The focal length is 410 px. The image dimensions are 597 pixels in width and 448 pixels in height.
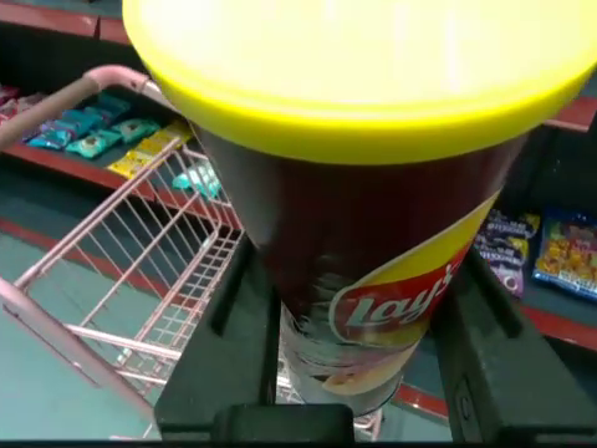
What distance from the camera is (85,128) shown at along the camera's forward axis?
1253 mm

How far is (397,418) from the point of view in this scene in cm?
108.9

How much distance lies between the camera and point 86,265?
1536 mm

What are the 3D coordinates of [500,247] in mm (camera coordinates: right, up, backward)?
(437, -50, -847)

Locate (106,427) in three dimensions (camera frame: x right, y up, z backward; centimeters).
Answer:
(-53.2, -56.7, -114.8)

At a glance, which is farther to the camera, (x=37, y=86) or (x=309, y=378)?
(x=37, y=86)

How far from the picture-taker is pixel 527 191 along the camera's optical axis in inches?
36.01

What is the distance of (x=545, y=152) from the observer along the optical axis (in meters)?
0.845

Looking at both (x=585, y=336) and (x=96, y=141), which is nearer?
(x=585, y=336)

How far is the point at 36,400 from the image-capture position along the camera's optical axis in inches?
48.57

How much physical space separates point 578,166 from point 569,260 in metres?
0.209

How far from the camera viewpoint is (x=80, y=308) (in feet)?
4.695

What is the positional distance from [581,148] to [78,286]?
158.6 centimetres

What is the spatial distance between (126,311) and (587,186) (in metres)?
1.363

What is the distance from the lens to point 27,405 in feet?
4.033

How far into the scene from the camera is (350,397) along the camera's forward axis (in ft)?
0.368

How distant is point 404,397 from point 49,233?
149.6 centimetres

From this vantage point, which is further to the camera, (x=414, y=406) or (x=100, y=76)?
(x=414, y=406)

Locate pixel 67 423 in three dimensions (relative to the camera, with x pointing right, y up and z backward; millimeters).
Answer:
(-650, -565, -1173)

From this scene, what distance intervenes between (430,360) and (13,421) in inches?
47.56

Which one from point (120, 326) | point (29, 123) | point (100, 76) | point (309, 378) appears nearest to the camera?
point (309, 378)

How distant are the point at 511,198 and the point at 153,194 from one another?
89.6cm

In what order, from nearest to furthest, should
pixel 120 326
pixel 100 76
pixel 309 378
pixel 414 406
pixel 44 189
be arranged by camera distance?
pixel 309 378 < pixel 100 76 < pixel 414 406 < pixel 120 326 < pixel 44 189
